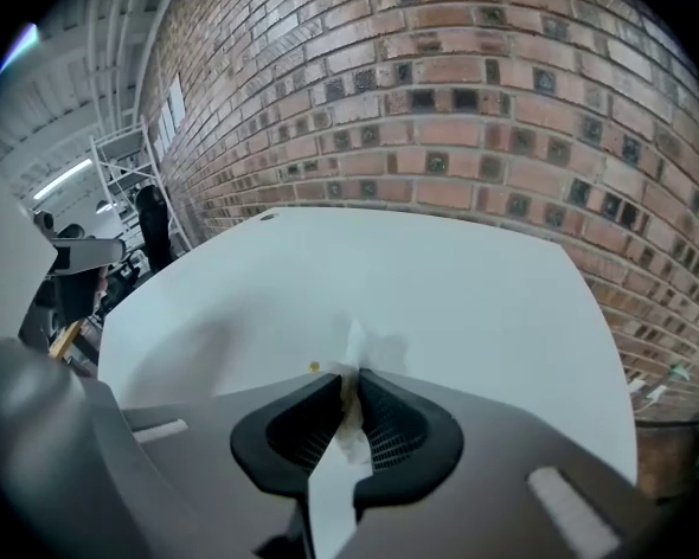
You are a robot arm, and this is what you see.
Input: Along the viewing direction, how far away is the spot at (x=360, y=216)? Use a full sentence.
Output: The distance between the camera and the spot at (x=360, y=216) comes out to 384 mm.
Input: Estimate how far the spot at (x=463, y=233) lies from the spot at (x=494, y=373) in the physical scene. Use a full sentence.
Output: distance from the spot at (x=494, y=373) to the spot at (x=463, y=233) is roughly 248 mm
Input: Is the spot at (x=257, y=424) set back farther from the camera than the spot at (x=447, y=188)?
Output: Nope
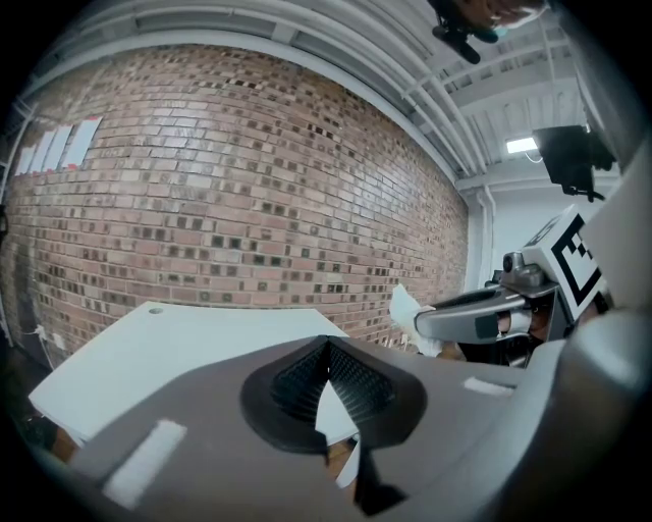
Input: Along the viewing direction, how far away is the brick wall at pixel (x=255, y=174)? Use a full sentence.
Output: The distance between the camera and the brick wall at pixel (x=255, y=174) comes out to 620 mm.
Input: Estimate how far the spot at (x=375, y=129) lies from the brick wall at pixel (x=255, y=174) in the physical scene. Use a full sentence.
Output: distance from the brick wall at pixel (x=255, y=174) to the spot at (x=375, y=129) is roughly 1026 mm
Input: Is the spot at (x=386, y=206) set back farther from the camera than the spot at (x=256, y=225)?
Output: Yep
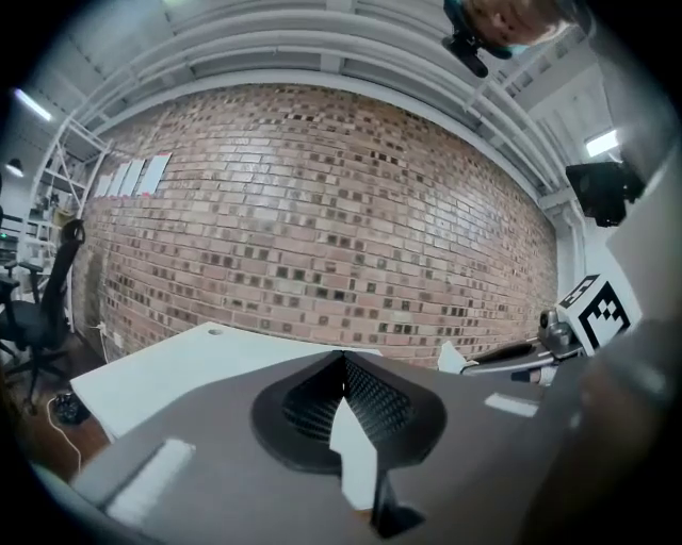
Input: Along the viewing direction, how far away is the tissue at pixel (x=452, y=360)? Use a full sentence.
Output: The distance between the camera and the tissue at pixel (x=452, y=360) comes out to 157 mm.
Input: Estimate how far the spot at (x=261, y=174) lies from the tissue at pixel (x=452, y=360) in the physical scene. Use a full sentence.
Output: distance from the tissue at pixel (x=452, y=360) to the spot at (x=261, y=174) is roughly 947 mm
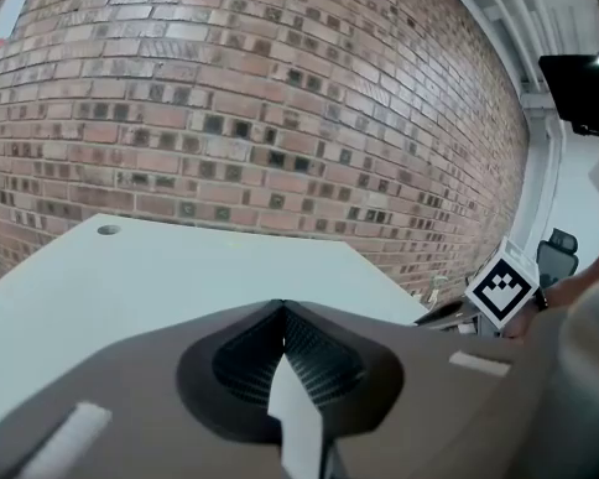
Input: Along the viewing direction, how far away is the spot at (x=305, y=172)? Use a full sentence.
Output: The distance between the camera and the spot at (x=305, y=172) comes out to 531 mm.
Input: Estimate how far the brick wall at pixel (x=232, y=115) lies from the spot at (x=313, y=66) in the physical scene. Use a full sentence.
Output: distance from the spot at (x=313, y=66) to the brick wall at pixel (x=232, y=115) is roughly 284 mm
